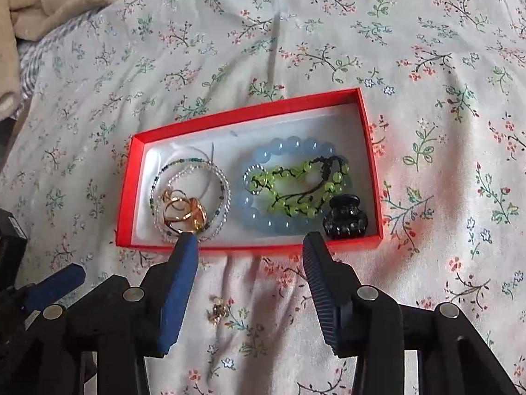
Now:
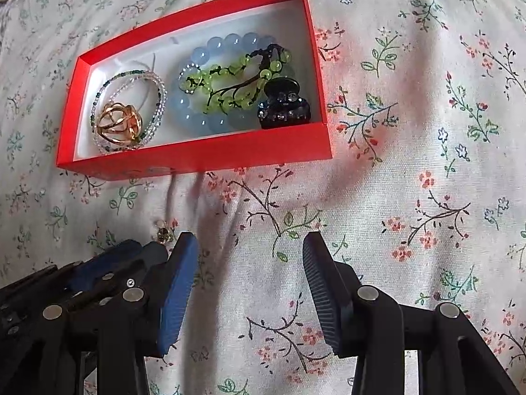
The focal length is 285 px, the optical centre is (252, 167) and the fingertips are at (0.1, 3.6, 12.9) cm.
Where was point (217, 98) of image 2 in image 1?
[283, 203]
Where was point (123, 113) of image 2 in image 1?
[188, 205]
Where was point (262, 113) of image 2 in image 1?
[328, 225]
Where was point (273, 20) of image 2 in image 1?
[331, 123]
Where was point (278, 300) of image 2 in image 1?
[325, 368]
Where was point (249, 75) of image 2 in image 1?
[313, 183]
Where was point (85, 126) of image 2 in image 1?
[143, 208]
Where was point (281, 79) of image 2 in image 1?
[345, 196]
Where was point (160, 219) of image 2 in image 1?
[216, 296]
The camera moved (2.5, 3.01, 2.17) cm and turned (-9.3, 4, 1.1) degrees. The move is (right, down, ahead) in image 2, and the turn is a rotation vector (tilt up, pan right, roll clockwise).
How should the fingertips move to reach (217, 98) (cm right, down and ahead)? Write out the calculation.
Match in image 1: (283, 203)
Lens distortion: small
With the camera's turn undone = (283, 203) rotated by (9.3, -4, -1.1) degrees = (263, 156)
Shift in y = 156 − 98 = 58 px
Pixels from centre = 156 − 167 = -11 px
Depth = (focal length × move down − pixels from centre × move ahead) / shift = (285 × 3.01 − (-11) × 2.17) / 58 = (857.85 − (-23.87)) / 58 = 881.72 / 58 = 15.2 cm
Right of the camera = (x − centre x) × depth / focal length = (217 − 252) × 15.2 / 285 = -1.9 cm
Down from the camera = (y − centre y) × depth / focal length = (98 − 167) × 15.2 / 285 = -3.7 cm
From the fingertips = (right, down, depth) − fingertips = (-1.9, -3.7, 15.2) − (0.1, 3.6, 12.9) = (-2.0, -7.3, 2.3) cm
Would closing now pinch that exact spot? no
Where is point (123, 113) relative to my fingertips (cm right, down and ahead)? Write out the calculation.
Match in image 1: (188, 205)
Lens distortion: too large to triangulate
Depth by eye ≈ 17.0 cm
Right of the camera ≈ -8.4 cm
Down from the camera ≈ -3.5 cm
From the fingertips = (right, down, depth) − fingertips = (-8.4, -3.5, 17.0) − (0.1, 3.6, 12.9) = (-8.5, -7.1, 4.1) cm
Would closing now pinch that exact spot? no
